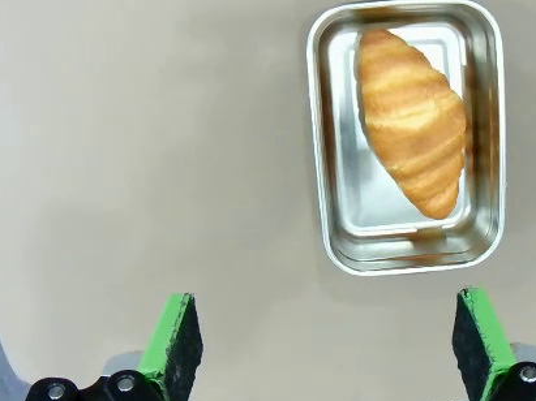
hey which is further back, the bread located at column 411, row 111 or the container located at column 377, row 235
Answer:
The container is the farther one.
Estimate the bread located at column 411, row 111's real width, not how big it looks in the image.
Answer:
roughly 2.8 inches
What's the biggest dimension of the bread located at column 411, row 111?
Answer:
Roughly 5.0 inches.
